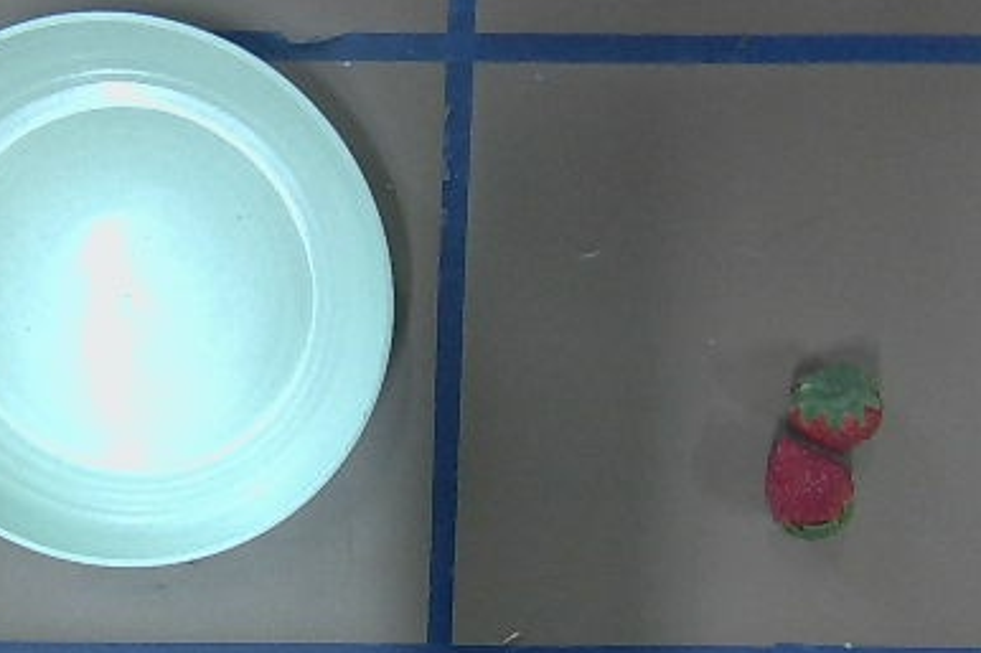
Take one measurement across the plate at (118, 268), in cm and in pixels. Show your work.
Actual size: about 19.7 cm
Opposite edges: (115, 13), (115, 565)
Size in pixels = 565 - 13 = 552 px
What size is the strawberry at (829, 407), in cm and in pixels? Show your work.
Actual size: about 3.1 cm
Opposite edges: (791, 407), (880, 407)
Size in pixels = 880 - 791 = 89 px
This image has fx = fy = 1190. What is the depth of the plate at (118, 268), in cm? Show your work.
Distance = focal length * actual size / size in pixels = 1190 * 19.7 / 552 = 42.5 cm
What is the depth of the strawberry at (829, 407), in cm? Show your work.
Distance = focal length * actual size / size in pixels = 1190 * 3.1 / 89 = 41.4 cm
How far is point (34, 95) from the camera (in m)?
0.416
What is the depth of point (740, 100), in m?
0.426
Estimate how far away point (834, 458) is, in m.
0.443
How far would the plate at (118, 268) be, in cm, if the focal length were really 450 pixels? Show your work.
Distance = focal length * actual size / size in pixels = 450 * 19.7 / 552 = 16.1 cm
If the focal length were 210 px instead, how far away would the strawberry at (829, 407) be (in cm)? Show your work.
Distance = focal length * actual size / size in pixels = 210 * 3.1 / 89 = 7.3 cm
